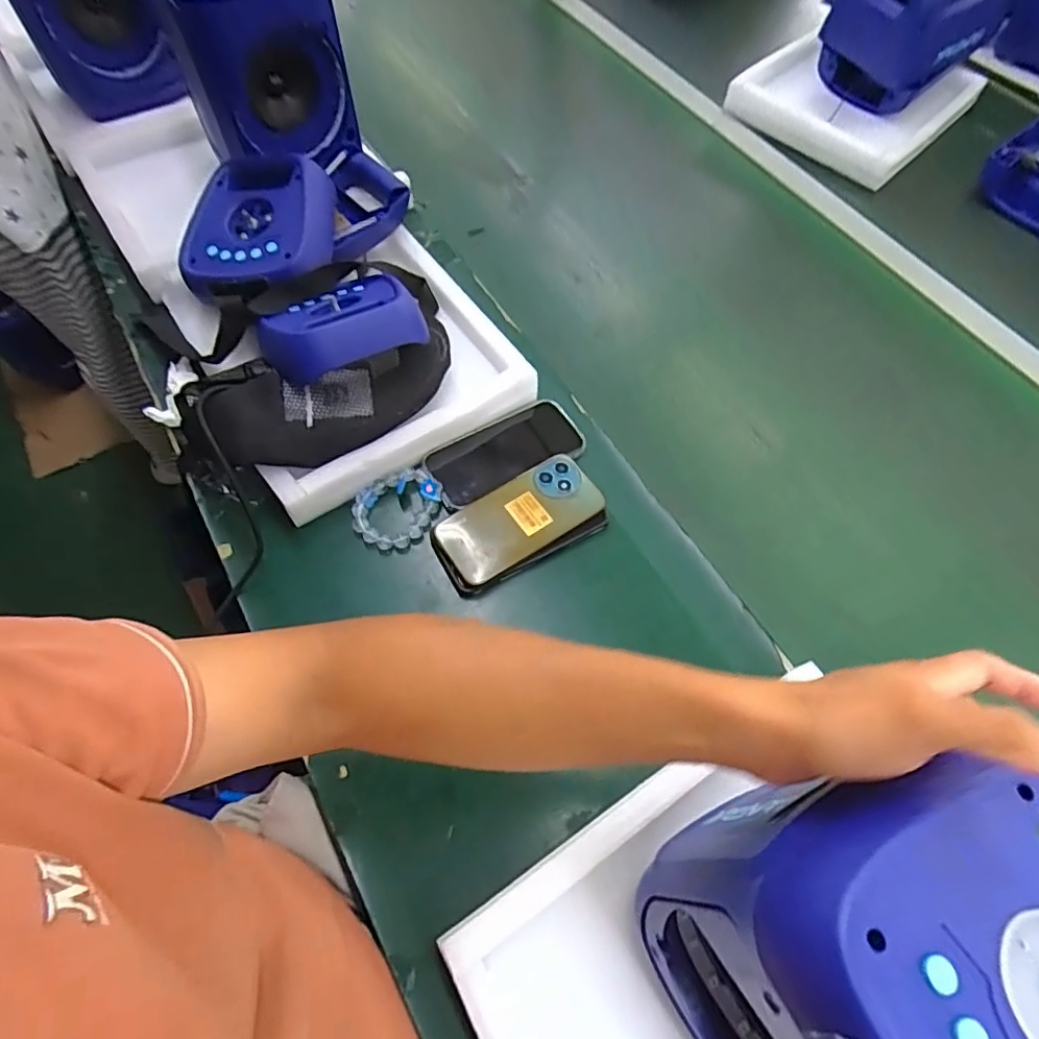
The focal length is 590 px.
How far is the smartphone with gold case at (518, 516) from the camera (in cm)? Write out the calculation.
Endpoints: (443, 564), (594, 484)
Actual size ≈ 16.0 cm
Size in pixels = √((594 − 443)² + (564 − 484)²) = 171 px
Depth = focal length × actual size ÷ size in pixels = 590 × 16.0 ÷ 171 = 55.2 cm
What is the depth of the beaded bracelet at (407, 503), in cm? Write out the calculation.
Endpoints: (353, 529), (442, 493)
Actual size ≈ 9.2 cm
Size in pixels = √((442 − 353)² + (529 − 493)²) = 96 px
Depth = focal length × actual size ÷ size in pixels = 590 × 9.2 ÷ 96 = 56.5 cm
